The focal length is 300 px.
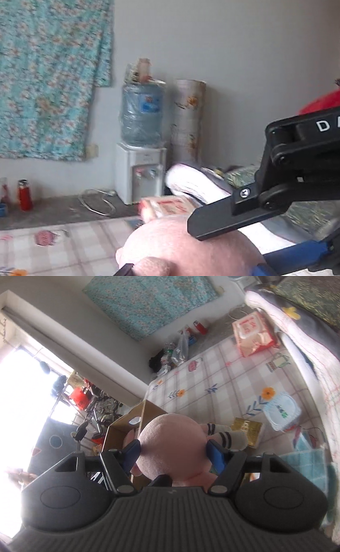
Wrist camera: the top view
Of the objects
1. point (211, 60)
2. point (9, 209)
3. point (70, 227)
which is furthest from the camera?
point (211, 60)

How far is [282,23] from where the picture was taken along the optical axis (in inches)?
86.68

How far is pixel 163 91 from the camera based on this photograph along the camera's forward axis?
72.36 inches

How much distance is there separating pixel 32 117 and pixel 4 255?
1392mm

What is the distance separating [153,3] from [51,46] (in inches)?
27.71

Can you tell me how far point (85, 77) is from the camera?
1844mm

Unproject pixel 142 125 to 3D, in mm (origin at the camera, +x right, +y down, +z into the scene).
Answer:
(-164, -78, 1812)

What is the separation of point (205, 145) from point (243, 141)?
331 mm

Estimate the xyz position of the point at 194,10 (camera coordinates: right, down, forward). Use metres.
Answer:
(0.148, -0.903, 1.975)

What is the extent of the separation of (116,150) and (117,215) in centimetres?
45.2

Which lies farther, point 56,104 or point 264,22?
point 264,22

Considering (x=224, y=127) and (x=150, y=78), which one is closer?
(x=150, y=78)

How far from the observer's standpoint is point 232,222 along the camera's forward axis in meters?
0.140

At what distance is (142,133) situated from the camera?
182.8 centimetres

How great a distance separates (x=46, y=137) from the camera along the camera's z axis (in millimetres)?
1813

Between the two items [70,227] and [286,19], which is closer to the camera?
[70,227]

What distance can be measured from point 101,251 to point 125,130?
4.358 feet

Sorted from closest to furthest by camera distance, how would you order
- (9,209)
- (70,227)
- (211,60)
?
(70,227) → (9,209) → (211,60)

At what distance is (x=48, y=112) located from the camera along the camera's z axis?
1790mm

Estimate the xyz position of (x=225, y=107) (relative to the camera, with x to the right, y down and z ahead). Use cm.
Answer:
(39.9, -23.0, 219.2)

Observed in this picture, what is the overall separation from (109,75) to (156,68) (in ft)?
1.027

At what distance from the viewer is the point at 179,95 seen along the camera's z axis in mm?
1960

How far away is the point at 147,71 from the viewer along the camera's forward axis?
1.805m
